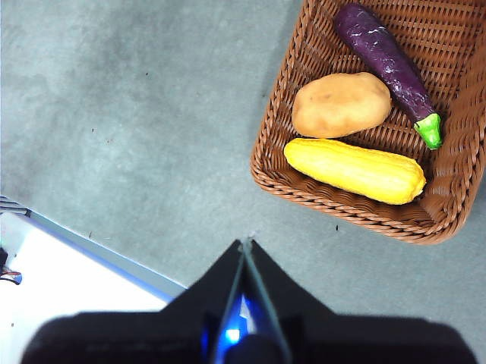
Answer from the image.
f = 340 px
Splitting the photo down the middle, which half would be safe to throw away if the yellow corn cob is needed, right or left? Left.
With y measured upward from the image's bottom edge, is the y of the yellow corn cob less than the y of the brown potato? Yes.
